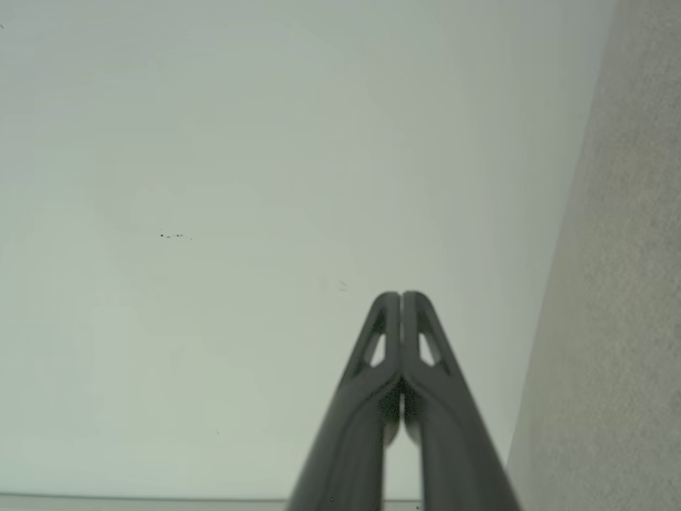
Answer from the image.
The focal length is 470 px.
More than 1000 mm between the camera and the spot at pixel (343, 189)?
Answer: No
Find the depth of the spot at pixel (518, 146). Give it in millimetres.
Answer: Around 580 mm
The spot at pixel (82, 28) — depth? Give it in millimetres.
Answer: Around 578 mm
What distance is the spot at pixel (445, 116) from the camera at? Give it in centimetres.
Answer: Around 57.4 cm
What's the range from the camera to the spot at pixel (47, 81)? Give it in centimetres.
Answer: Around 61.3 cm
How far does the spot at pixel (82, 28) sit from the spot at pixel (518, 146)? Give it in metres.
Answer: Around 0.539 m
